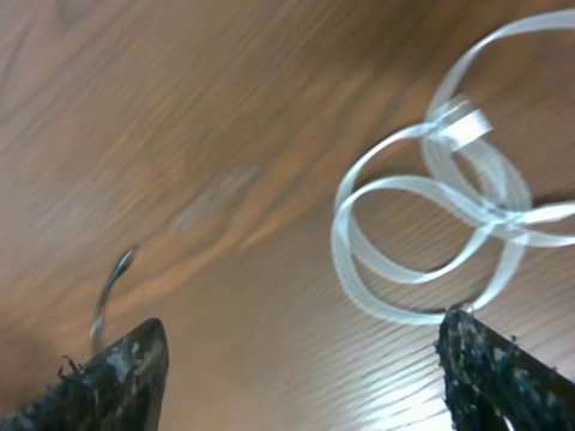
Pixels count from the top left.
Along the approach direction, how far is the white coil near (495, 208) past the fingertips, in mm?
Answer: 124 mm or so.
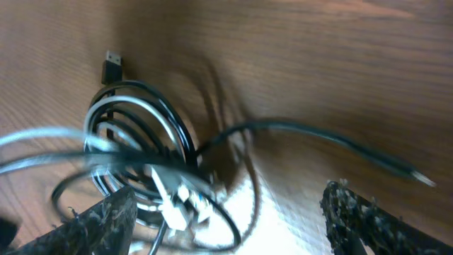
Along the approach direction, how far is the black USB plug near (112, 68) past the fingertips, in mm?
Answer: 120 mm or so.
